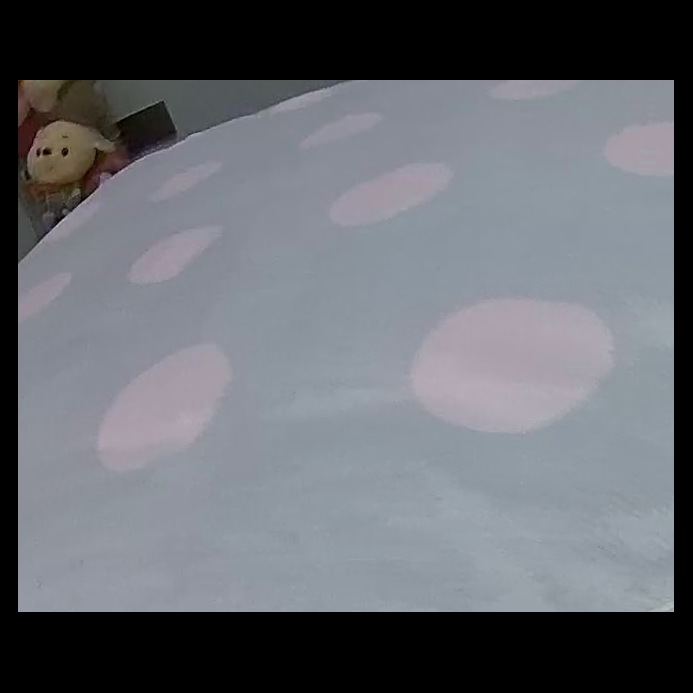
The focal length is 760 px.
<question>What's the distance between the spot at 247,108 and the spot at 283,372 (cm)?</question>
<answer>Roughly 143 cm</answer>
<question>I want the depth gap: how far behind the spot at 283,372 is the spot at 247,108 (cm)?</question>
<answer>Roughly 131 cm</answer>
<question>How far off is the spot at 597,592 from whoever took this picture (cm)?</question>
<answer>Roughly 17 cm</answer>
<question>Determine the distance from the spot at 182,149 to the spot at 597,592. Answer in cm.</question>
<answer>Roughly 68 cm</answer>
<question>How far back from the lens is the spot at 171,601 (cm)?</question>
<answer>Roughly 23 cm</answer>
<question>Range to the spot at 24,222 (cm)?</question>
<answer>Roughly 172 cm</answer>
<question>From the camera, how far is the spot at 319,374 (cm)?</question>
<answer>Roughly 29 cm</answer>
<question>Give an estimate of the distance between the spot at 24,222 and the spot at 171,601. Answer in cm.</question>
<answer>Roughly 171 cm</answer>
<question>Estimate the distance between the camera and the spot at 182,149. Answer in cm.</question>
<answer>Roughly 75 cm</answer>
